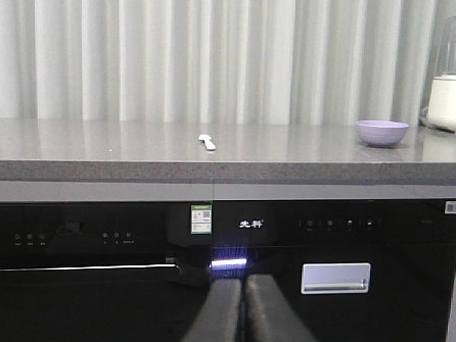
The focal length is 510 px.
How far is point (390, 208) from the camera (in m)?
1.146
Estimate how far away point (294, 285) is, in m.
1.161
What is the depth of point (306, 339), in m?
0.089
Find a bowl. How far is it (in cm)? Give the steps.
Pixel: (377, 133)
Edge pixels: (358, 133), (404, 133)
Apparent size = 404 - 358 = 46 px
Real size ≈ 11.0 cm
Distance = focal length × real size / apparent size = 510 × 11.0 / 46 = 122.0 cm
